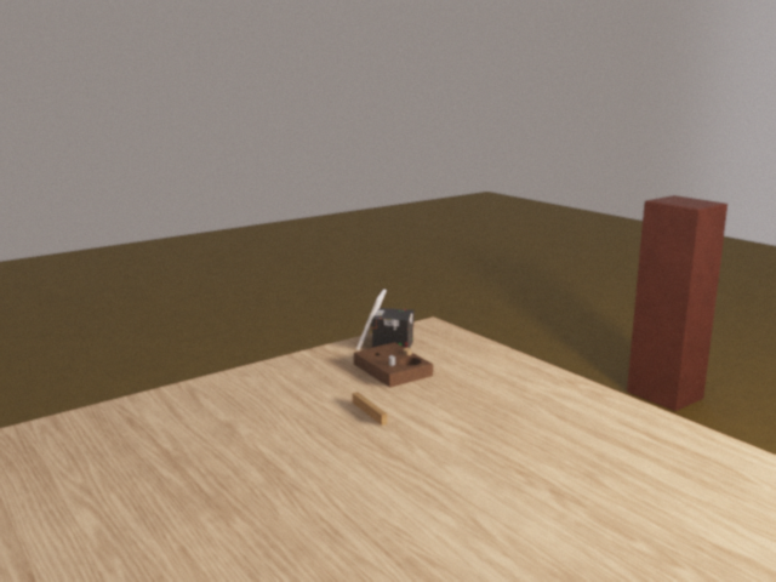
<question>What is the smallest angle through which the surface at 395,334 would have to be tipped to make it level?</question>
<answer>roughly 90°</answer>
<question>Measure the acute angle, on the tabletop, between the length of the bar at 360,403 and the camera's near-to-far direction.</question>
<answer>roughly 31°</answer>
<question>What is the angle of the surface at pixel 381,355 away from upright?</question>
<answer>roughly 89°</answer>
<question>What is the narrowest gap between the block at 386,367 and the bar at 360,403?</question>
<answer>roughly 0.063 m</answer>
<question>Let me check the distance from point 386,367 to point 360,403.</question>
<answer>roughly 0.101 m</answer>
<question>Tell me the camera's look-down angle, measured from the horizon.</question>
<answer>roughly 17°</answer>
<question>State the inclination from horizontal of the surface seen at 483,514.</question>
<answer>roughly 0°</answer>
